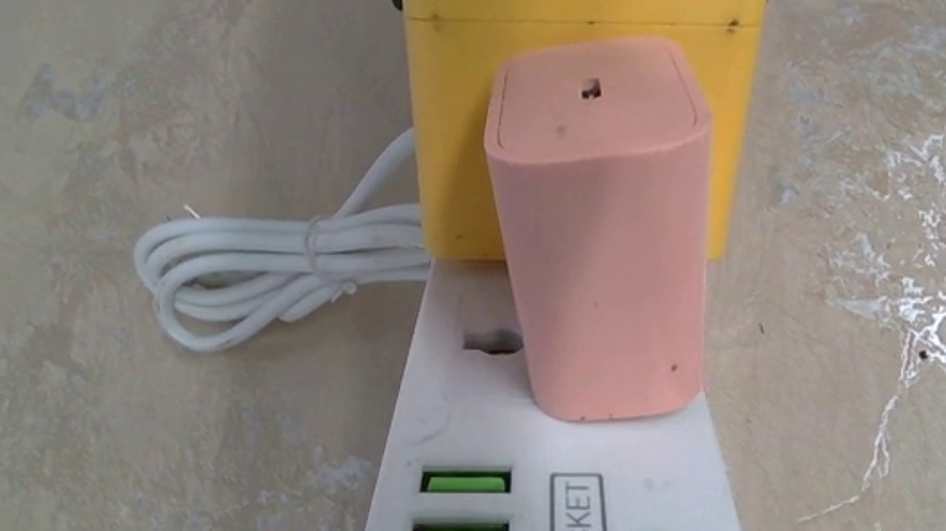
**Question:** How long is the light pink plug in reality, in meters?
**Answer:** 0.057 m.

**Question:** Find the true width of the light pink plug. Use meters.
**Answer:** 0.025 m.

